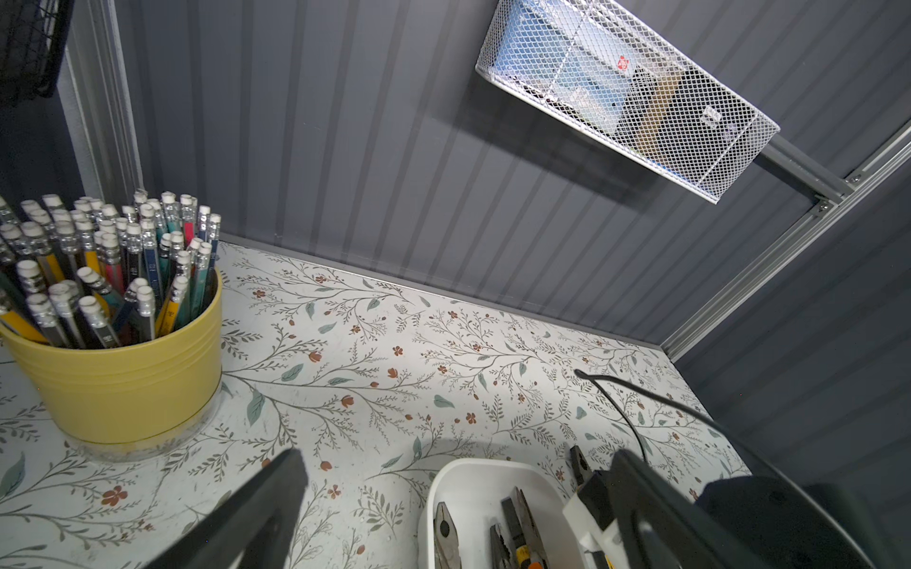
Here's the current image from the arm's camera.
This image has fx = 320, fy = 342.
How far do I shift left or right to line up with the yellow pencil cup? Roughly is fine.
Left 9 inches.
Along the gripper's axis, how far is the yellow pencil cup ahead of the jaws? Roughly is fine.
About 4 inches.
